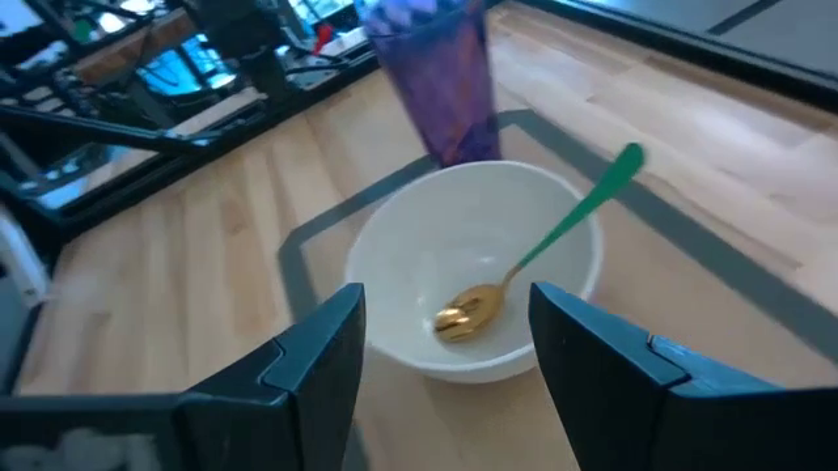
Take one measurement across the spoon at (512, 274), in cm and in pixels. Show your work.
Physical span ≈ 16.1 cm
Edges: (440, 338), (643, 159)
Span in the image = √((643 − 440)² + (338 − 159)²) = 271 px
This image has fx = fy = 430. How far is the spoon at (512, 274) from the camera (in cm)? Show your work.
Distance = focal length × physical span / span in the image = 430 × 16.1 / 271 = 25.5 cm
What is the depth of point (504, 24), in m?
0.57
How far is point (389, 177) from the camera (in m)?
0.44
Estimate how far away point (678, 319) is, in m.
0.25
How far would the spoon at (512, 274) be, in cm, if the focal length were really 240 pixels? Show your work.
Distance = focal length × physical span / span in the image = 240 × 16.1 / 271 = 14.3 cm
